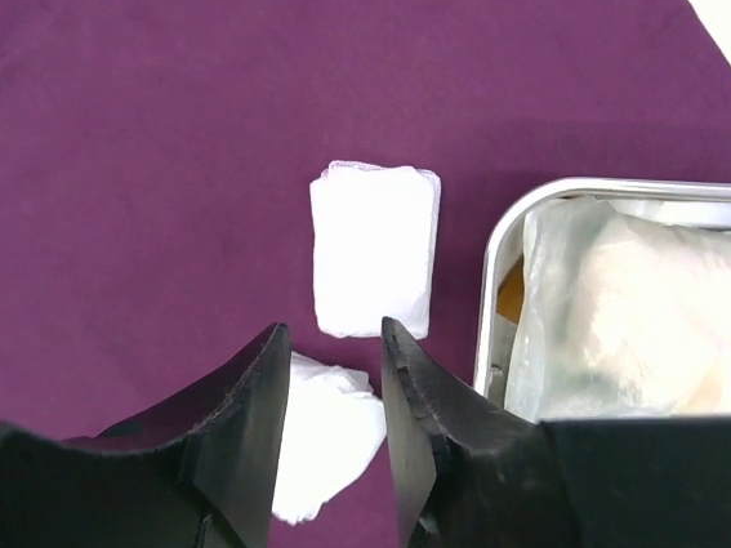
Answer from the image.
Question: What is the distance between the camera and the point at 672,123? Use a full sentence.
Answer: Along the camera's viewing axis, the point at 672,123 is 20.9 centimetres out.

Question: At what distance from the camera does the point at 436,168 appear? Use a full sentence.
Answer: The camera sees the point at 436,168 at a depth of 21.7 centimetres.

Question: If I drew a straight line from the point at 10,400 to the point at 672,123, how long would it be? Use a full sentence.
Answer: The estimated distance from the point at 672,123 to the point at 10,400 is 33.4 centimetres.

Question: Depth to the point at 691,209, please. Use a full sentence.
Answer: From the lens, the point at 691,209 is about 17.9 centimetres away.

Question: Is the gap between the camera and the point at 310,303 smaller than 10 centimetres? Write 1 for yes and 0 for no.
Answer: 0

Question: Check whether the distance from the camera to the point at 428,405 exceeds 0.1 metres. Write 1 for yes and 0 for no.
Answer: 0

